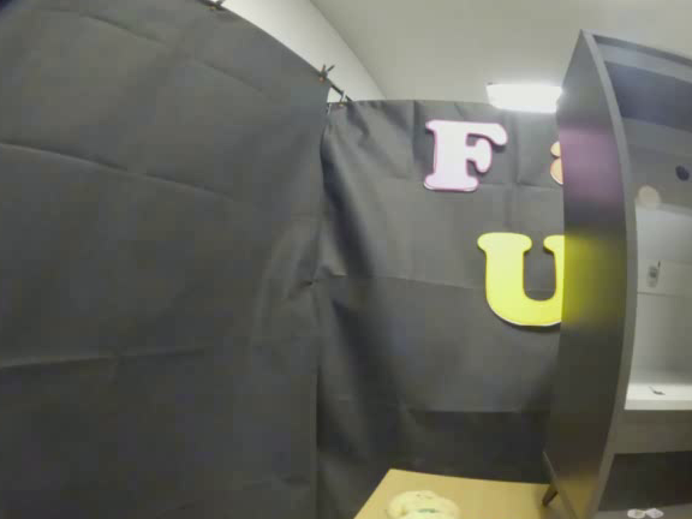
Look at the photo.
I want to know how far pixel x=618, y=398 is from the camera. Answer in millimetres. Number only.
349
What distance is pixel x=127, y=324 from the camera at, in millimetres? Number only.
614
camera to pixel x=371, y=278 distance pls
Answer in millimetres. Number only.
1093
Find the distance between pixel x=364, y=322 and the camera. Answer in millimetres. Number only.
1058
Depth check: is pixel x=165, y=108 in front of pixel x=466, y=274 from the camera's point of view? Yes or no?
Yes.
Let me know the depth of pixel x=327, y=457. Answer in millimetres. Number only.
998
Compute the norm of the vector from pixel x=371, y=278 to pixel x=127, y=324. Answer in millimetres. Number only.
677
